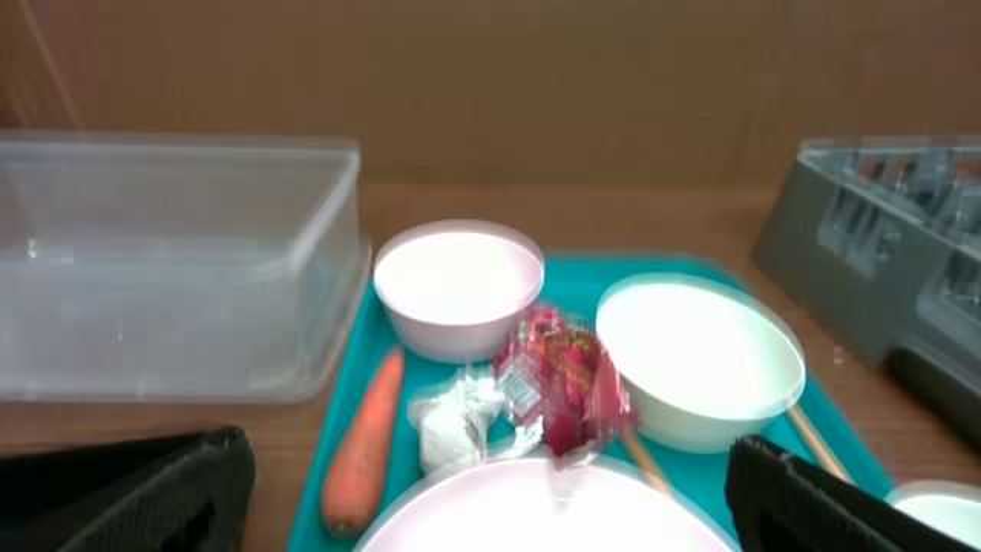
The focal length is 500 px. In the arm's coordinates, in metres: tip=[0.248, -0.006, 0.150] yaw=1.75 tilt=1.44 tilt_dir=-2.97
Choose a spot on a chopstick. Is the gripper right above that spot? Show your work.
Chopstick: pixel (819, 446)
Spot straight below the gripper: below the picture
Offset right in the picture: about 0.197 m
Offset up in the picture: about 0.123 m
Picture right, in the arm's axes = (cos(yaw), sin(yaw)) = (cos(1.75), sin(1.75)) = (-0.178, 0.984)
Picture up, in the arm's axes = (-sin(yaw), cos(yaw)) = (-0.984, -0.178)
Move = offset right * picture right + offset up * picture up = 0.197 * (-0.178, 0.984) + 0.123 * (-0.984, -0.178) = (-0.156, 0.172) m
Target = tip + move = (0.248, -0.006) + (-0.156, 0.172) = (0.092, 0.166) m
Length of the move = sqrt((-0.156)^2 + 0.172^2) = 0.232 m
Lined up (within 0.02 m)? 0.232 >= 0.02, so no
